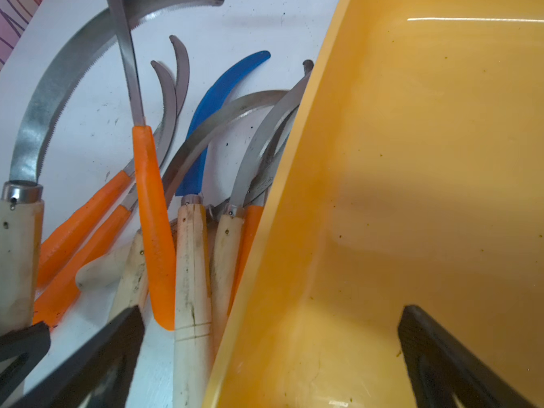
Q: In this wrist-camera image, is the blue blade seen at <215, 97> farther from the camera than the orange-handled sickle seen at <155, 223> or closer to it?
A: farther
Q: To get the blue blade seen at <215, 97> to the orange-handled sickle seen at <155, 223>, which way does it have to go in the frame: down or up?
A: down
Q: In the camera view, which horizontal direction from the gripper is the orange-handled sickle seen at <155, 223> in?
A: left
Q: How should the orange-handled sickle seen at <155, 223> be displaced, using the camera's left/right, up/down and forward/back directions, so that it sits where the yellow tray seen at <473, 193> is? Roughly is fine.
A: 21 cm right; 2 cm up; 0 cm forward
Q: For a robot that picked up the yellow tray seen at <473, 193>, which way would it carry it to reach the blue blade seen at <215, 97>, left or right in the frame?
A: left
